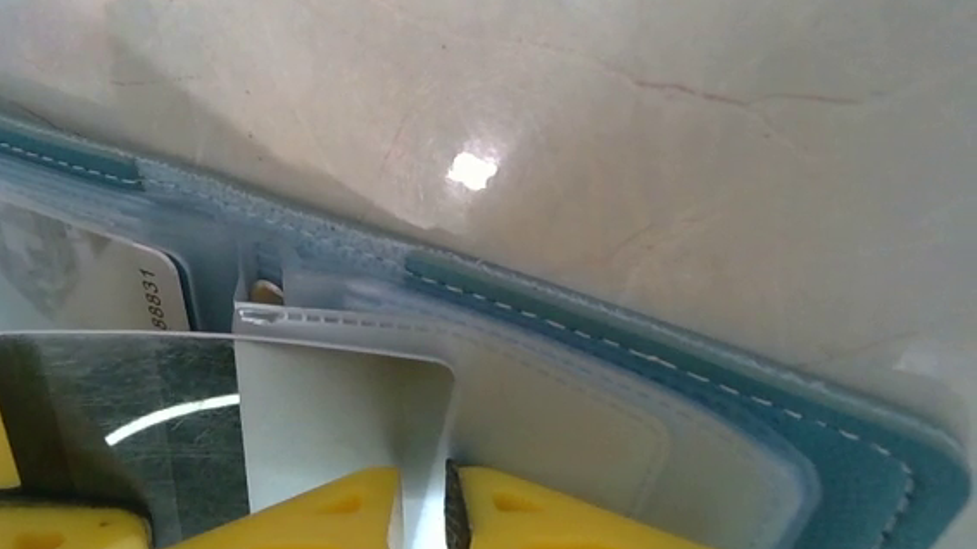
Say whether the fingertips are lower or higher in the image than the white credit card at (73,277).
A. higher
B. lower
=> B.
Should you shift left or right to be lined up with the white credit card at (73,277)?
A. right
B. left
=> B.
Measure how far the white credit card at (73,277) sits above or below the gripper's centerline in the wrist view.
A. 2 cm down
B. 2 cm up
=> B.
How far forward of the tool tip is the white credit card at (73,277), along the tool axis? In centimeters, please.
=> 2 cm
